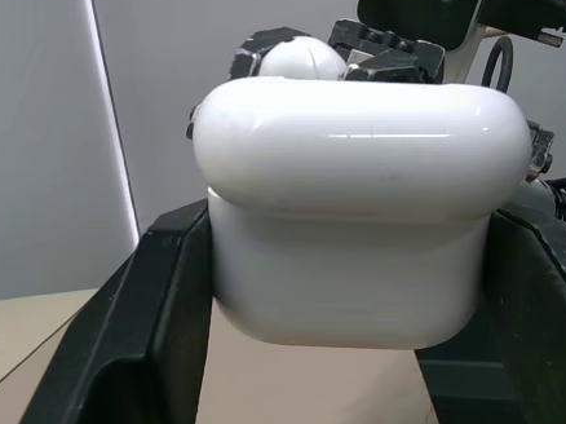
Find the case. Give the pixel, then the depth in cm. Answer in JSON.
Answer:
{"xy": [361, 216], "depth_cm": 7.8}

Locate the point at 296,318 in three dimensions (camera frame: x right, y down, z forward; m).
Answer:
(0.002, 0.019, 0.090)

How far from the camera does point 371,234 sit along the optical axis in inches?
3.30

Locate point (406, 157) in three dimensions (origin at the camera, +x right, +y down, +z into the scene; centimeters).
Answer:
(1.8, -0.8, 7.2)

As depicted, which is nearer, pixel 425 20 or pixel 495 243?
pixel 495 243

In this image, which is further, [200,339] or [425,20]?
[425,20]

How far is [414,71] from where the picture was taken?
0.149 meters

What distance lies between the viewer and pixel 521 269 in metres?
0.077

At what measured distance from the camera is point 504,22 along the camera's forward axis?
170mm

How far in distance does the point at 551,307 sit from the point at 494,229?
0.022m

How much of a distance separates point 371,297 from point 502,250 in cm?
2.3

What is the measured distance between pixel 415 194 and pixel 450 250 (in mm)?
16

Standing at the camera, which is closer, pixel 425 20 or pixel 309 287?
pixel 309 287

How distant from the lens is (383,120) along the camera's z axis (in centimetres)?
7.3

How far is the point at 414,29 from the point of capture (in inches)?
6.71

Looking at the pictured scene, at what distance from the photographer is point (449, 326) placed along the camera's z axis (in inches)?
3.48

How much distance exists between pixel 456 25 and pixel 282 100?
116 mm

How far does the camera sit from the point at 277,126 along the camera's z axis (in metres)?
0.073
